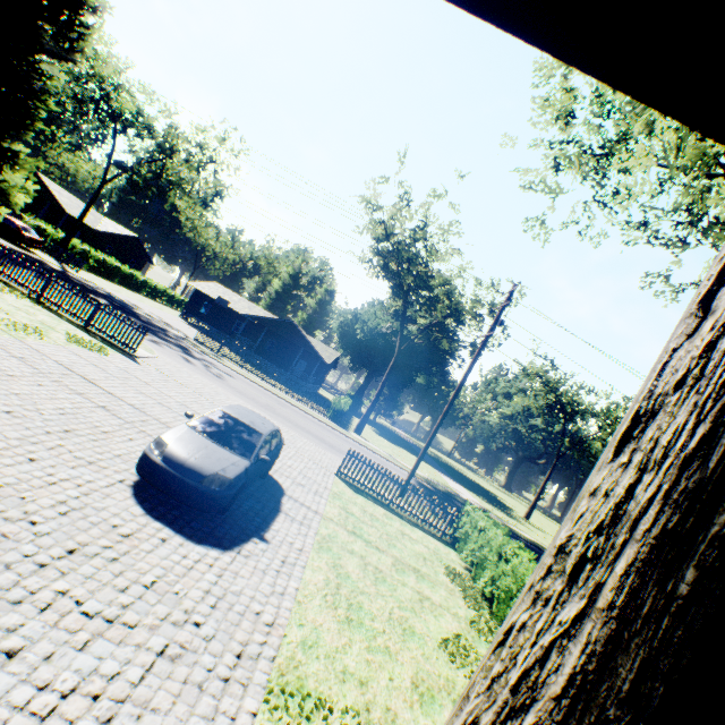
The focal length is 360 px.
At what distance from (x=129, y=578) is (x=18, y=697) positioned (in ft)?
5.63

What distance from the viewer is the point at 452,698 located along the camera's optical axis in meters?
5.92

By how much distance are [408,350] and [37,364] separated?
4726cm

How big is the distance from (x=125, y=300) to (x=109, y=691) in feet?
118

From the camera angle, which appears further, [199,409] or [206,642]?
[199,409]

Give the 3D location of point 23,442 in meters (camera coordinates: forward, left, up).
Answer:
(6.12, 5.73, -1.35)

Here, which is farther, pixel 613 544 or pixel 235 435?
pixel 235 435

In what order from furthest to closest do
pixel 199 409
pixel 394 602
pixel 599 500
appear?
pixel 199 409 → pixel 394 602 → pixel 599 500

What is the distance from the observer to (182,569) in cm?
537

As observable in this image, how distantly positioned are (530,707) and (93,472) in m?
7.36

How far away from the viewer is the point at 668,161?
6.26 metres

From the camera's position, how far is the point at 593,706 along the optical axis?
1.32 m

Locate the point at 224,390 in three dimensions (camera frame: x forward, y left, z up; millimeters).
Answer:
(19094, 7250, -1462)

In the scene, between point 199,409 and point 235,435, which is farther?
point 199,409

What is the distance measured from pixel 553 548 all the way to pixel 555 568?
0.08 metres

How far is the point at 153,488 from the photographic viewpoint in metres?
6.93

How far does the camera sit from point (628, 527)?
1.47 meters

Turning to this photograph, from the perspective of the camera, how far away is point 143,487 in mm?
6781

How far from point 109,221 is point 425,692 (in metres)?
62.4

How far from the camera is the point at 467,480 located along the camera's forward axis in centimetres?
5138

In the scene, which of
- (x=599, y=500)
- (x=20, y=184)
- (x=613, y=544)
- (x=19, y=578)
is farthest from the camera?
(x=20, y=184)

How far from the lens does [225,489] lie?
6.88 meters

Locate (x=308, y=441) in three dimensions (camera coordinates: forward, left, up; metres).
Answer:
(18.48, 2.74, -4.01)
